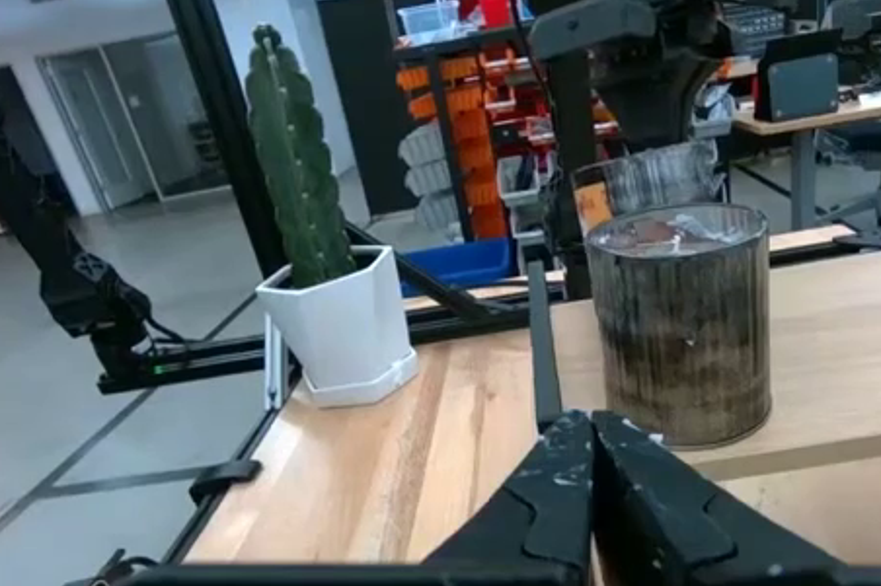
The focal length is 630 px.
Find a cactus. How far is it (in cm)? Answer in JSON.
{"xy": [283, 117], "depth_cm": 58.8}
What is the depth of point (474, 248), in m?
2.661
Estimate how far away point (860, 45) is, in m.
2.659
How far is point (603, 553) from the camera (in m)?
0.090
